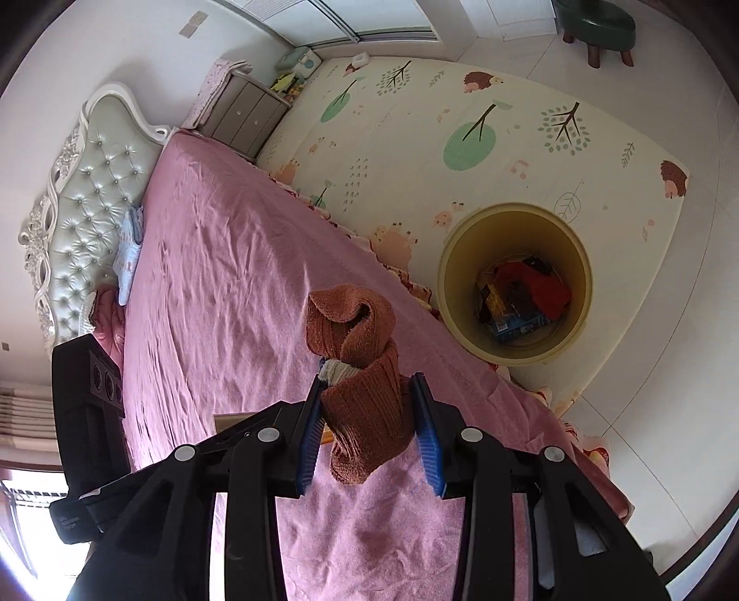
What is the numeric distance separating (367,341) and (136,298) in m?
1.459

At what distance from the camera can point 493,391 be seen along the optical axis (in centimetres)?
32.3

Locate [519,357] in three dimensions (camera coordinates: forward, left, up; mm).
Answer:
(442, -266, -81)

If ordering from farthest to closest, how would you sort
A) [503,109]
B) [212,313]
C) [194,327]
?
[503,109] > [194,327] > [212,313]

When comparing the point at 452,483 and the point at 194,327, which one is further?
the point at 194,327

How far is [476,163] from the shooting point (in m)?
0.740

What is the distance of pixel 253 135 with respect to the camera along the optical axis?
134.8 cm

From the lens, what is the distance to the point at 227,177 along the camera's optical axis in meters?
0.575

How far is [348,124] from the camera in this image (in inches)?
41.75

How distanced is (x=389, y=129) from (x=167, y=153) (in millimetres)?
1202

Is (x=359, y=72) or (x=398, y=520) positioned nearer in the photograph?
(x=398, y=520)

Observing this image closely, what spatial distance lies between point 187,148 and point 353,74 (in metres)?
0.910

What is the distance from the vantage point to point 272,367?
34.9 centimetres

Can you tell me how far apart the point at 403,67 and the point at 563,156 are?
0.846 meters

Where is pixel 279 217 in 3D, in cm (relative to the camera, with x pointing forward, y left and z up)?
(46.4, 15.6, 16.3)

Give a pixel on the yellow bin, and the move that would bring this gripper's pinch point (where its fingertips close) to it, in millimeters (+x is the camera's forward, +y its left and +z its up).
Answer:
(515, 282), offset (461, -340, 102)

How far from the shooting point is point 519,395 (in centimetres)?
35.4

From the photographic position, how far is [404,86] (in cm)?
91.8
